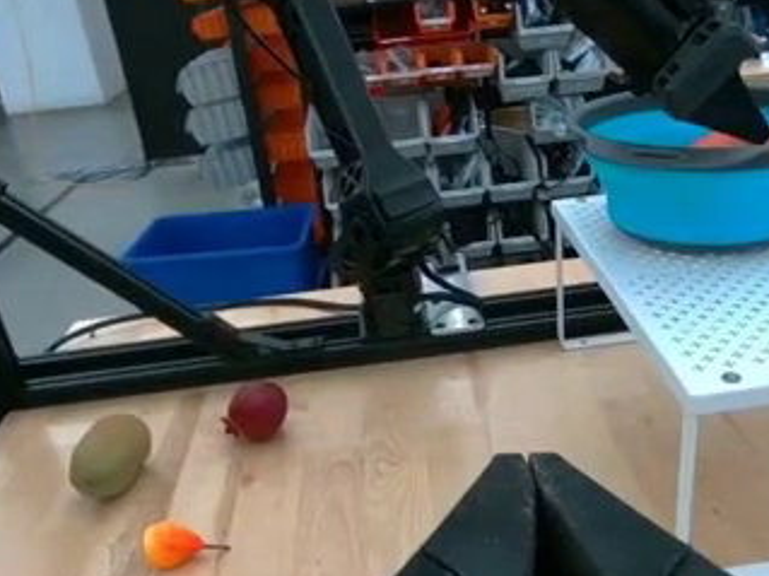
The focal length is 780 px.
If this photo were printed on thin paper and viewed through the back against a light, would the kiwi appear to the left or right of the red ball at (259, 406)?
Right.
If the red ball at (259, 406) were slid straight up to the top edge of the photo, would it still be in the left half?
Yes.
Pushing the kiwi rightward: does that bring it nearer the image centre?
Yes.
Starting from the middle of the photo, should the arm slide left or right to avoid the small orange ball at (172, 543)?
Right.
